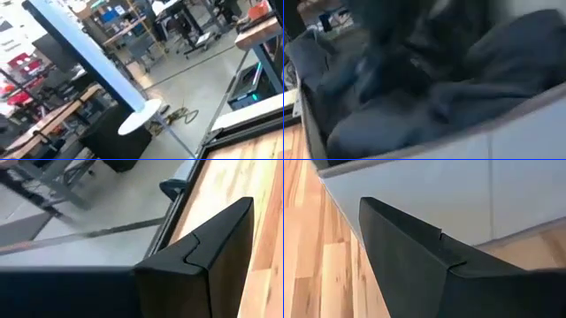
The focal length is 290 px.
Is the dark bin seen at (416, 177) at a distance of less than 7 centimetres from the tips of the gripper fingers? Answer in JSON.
{"answer": false}
